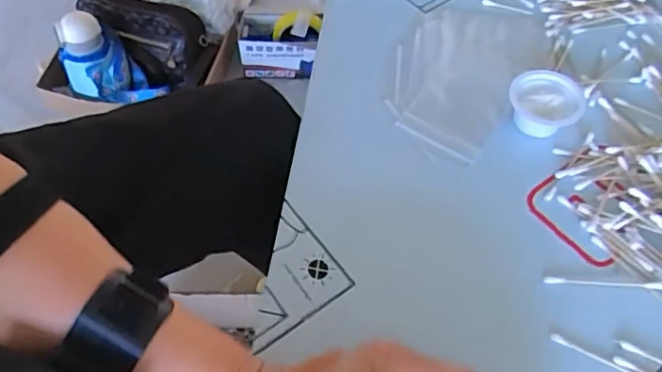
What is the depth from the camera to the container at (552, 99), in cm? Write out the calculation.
Edges: (509, 102), (586, 102)
Physical size parallel to the image plane: about 6.0 cm
Size in the image = 586 - 509 = 77 px
Focal length: about 550 px
Distance = focal length * physical size / size in the image = 550 * 6.0 / 77 = 42.9 cm
